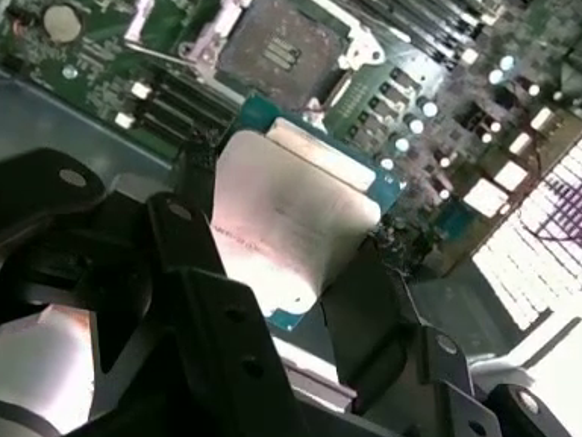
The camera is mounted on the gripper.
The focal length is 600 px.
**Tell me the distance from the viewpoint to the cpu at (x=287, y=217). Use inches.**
5.9 in.

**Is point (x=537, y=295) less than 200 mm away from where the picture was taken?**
No.

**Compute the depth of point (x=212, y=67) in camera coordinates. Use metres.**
0.348 m.

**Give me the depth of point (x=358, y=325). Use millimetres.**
139 mm.

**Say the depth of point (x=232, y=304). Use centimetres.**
8.7 cm.

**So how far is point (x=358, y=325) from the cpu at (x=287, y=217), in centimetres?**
3.2 cm.

